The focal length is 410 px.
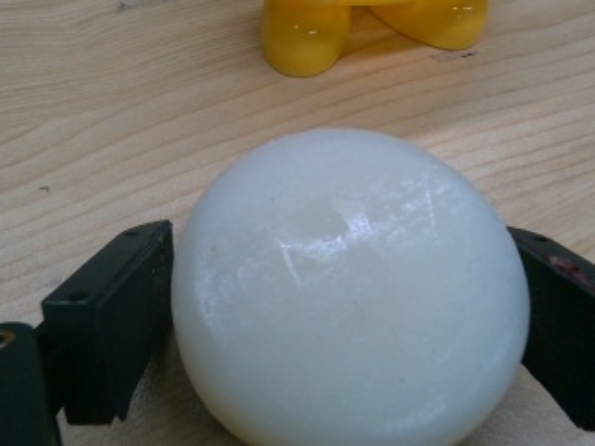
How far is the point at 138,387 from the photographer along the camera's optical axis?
0.297 ft

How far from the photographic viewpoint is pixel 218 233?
7.0 centimetres

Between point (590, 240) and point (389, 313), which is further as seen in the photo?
point (590, 240)

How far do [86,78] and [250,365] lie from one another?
12.3 centimetres

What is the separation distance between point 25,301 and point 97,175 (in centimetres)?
4.0

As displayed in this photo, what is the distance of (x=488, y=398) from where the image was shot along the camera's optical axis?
0.063 metres

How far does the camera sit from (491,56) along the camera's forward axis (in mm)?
156

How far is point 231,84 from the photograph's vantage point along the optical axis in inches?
5.51

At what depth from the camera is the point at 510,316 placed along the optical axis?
0.220 ft

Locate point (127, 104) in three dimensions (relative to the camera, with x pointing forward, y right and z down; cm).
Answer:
(13.2, -5.7, -3.9)

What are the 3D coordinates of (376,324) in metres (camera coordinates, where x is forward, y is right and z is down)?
(0.063, 0.012, 0.016)

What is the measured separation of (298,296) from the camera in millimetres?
64

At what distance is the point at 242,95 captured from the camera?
0.138m

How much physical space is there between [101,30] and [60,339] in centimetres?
13.2

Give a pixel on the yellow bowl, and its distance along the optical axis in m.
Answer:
(307,34), 0.135 m

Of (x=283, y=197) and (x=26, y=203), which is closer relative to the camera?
(x=283, y=197)

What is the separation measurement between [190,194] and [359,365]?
0.075 meters

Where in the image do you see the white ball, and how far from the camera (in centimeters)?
[348,287], 6.5 centimeters

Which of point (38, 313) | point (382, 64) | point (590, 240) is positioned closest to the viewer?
point (38, 313)
